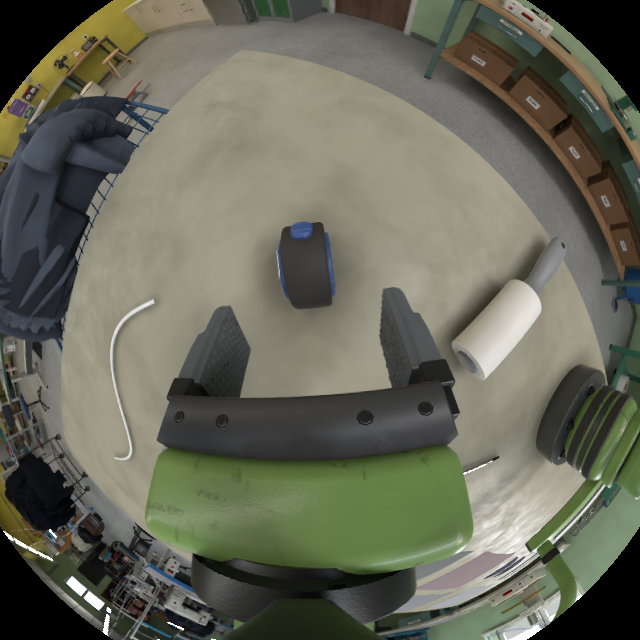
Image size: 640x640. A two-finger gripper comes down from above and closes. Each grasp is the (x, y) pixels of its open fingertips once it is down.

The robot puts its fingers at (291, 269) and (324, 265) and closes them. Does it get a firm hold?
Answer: No

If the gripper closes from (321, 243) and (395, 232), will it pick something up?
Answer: No

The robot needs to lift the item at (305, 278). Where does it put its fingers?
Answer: [[271, 271], [346, 263]]

